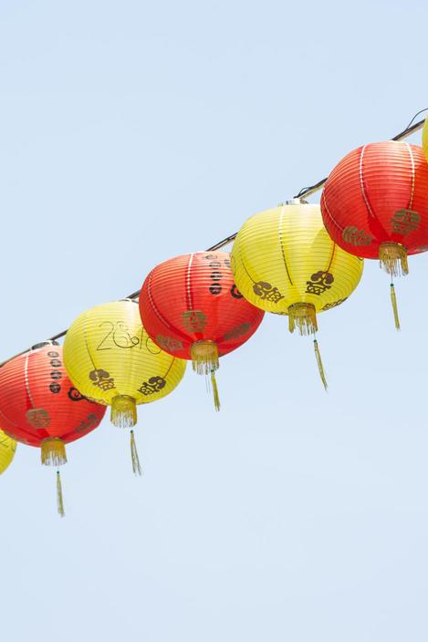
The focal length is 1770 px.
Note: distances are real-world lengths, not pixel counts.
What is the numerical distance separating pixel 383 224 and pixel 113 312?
7.77 ft

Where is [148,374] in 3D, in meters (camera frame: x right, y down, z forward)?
(-0.46, 0.37, 12.39)

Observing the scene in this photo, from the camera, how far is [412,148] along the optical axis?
1101 cm

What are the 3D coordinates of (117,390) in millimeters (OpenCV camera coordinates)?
(-675, 487, 12335)

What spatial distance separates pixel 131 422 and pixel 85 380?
45cm

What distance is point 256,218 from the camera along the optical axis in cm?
1154

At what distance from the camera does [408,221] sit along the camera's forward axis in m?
10.9

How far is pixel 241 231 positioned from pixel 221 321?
2.19 ft

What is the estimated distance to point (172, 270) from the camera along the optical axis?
11.8 metres

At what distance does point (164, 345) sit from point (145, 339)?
498mm

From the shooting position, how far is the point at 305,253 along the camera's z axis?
11.4 meters

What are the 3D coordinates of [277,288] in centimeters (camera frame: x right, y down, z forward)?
(41, -21, 1143)

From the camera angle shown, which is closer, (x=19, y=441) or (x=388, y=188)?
(x=388, y=188)

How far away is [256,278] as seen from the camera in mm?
11409

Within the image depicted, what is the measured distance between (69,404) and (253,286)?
1967mm

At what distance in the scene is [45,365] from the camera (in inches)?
501

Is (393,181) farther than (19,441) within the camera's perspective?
No

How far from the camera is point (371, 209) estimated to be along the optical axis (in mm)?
10850

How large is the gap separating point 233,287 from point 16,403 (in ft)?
6.22

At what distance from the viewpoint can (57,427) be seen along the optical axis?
41.8 ft
